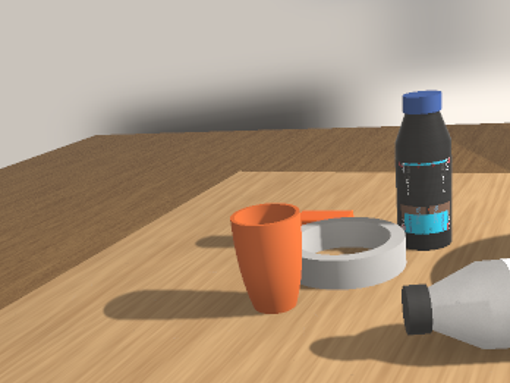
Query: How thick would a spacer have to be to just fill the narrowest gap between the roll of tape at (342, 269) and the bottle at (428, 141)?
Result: 8mm
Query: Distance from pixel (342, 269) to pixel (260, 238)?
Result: 81mm
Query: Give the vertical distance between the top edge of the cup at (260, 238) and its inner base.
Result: 68mm
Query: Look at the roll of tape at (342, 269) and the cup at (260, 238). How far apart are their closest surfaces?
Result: 14mm
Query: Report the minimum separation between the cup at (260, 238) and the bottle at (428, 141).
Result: 115mm
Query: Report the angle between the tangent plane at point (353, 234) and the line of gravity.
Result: 0 degrees
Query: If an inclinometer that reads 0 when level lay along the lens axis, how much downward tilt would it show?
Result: 16 degrees
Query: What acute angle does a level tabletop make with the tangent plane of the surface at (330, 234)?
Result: 90 degrees
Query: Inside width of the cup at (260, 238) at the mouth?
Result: 44mm
